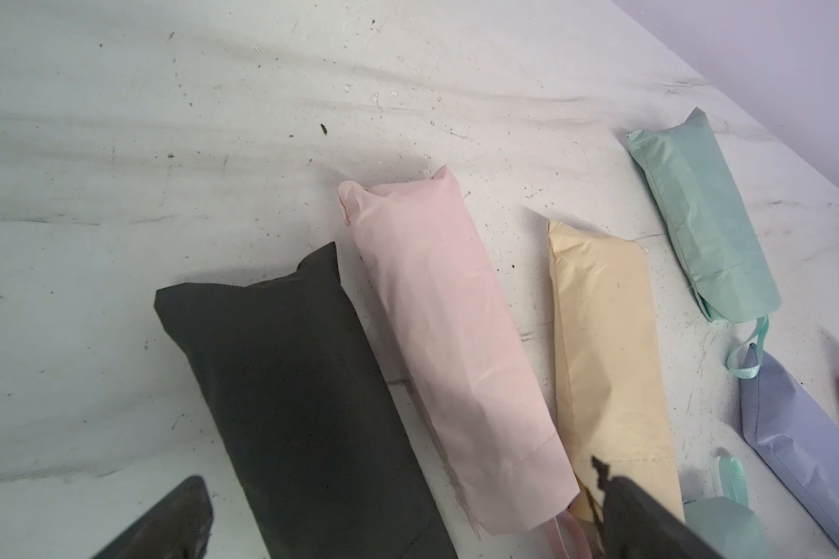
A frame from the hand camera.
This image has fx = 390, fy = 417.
Q: The black sleeve at <309, 418> sits on which side of the fingers, left or right?
[A] left [B] right
A: A
Q: What forward advance puts the fingertips level with the black sleeve at <309, 418>?
[A] 0.029 m [B] 0.053 m
A: B
